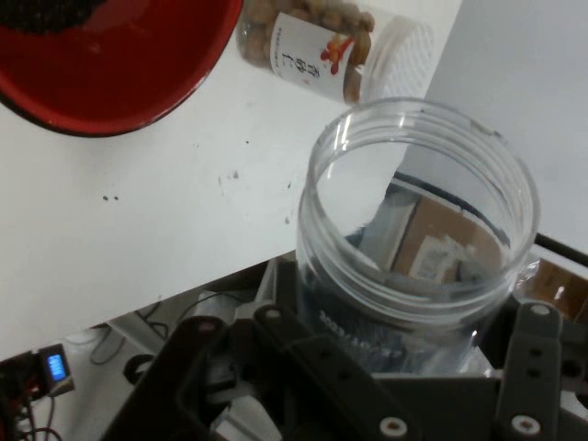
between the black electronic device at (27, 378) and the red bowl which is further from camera the black electronic device
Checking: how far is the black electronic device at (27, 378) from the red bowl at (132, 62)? 558 mm
